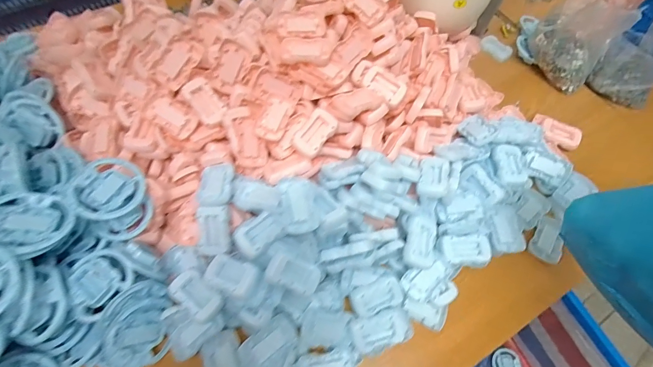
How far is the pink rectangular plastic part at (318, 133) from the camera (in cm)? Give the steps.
Opposite edges: (330, 114), (299, 152)
Real size: about 8.8 cm
Size in pixels = sqrt((330 - 299)^2 + (152 - 114)^2) = 49 px
Focal length: about 310 px
Distance from the camera = focal length * real size / size in pixels = 310 * 8.8 / 49 = 55.7 cm
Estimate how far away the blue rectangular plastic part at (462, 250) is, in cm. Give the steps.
Opposite edges: (440, 251), (491, 248)
Real size: about 9.3 cm
Size in pixels = sqrt((491 - 440)^2 + (251 - 248)^2) = 51 px
Distance from the camera = focal length * real size / size in pixels = 310 * 9.3 / 51 = 56.5 cm
